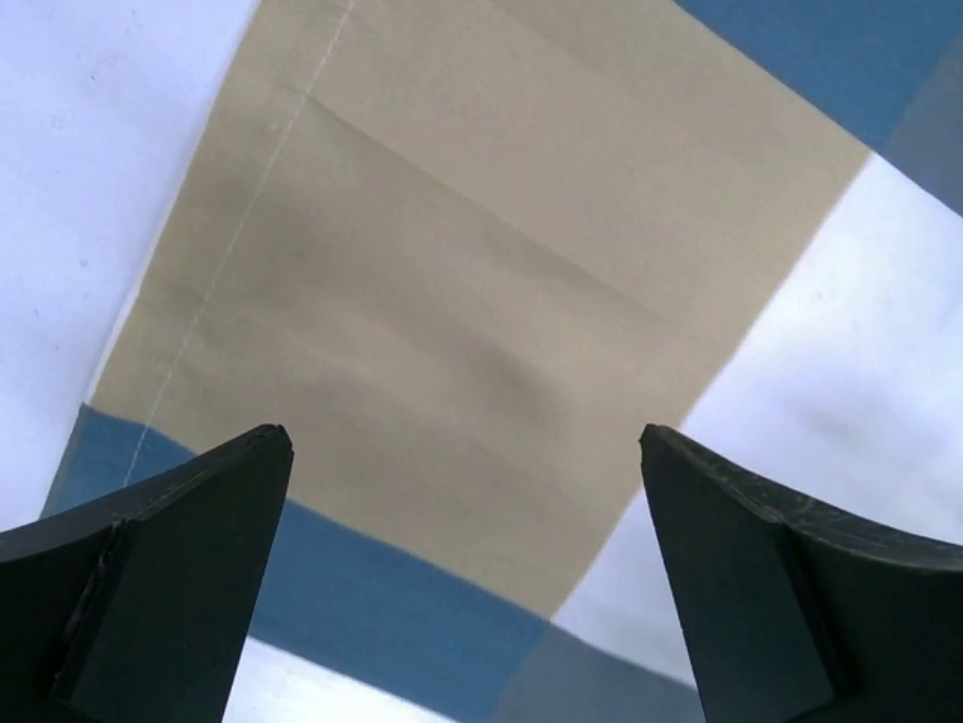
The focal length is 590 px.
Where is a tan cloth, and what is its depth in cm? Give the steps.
Location: (527, 214)
Edge pixels: (211, 123), (723, 363)
Size in the image = √((723 - 211)² + (363 - 123)²) = 565 px
Real size ≈ 17.5 cm
Depth = focal length × real size / size in the image = 590 × 17.5 / 565 = 18.3 cm
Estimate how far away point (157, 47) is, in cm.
16.4
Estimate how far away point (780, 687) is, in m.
0.080
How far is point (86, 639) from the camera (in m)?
0.075
